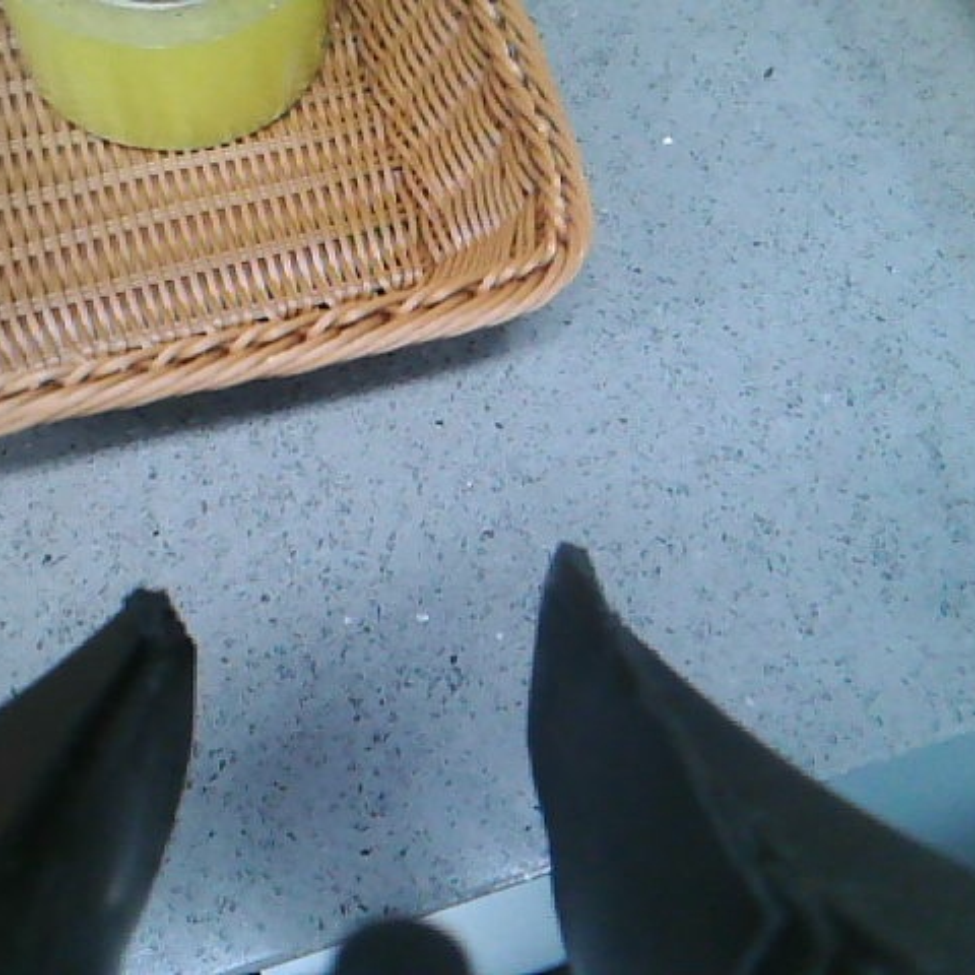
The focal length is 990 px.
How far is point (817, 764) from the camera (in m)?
0.294
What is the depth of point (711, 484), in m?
0.325
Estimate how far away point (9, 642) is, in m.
0.299
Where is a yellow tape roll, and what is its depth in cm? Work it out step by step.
Location: (147, 72)
Edge pixels: (33, 74), (313, 74)
Size in pixels = 313 - 33 = 280 px
Real size ≈ 9.4 cm
Distance = focal length · real size / size in pixels = 990 · 9.4 / 280 = 33.2 cm
